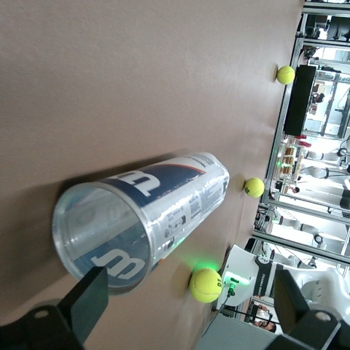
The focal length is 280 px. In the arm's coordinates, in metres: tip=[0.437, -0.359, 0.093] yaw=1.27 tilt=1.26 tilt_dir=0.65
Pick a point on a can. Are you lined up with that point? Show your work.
Can: at (142, 218)
Going straight down, the gripper lands at: (64, 240)
Error right in the picture ~ 0.023 m
Error up in the picture ~ 0.017 m
Picture right, in the arm's axes = (cos(yaw), sin(yaw)) = (cos(1.27), sin(1.27)) = (0.296, 0.955)
Picture up, in the arm's axes = (-sin(yaw), cos(yaw)) = (-0.955, 0.296)
Move = error right * picture right + error up * picture up = 0.023 * (0.296, 0.955) + 0.017 * (-0.955, 0.296) = (-0.009, 0.027) m
Target = tip + move = (0.437, -0.359) + (-0.009, 0.027) = (0.428, -0.332) m
Length of the move = sqrt((-0.009)**2 + 0.027**2) = 0.028 m
Lined up (within 0.02 m)? 0.028 >= 0.02, so no
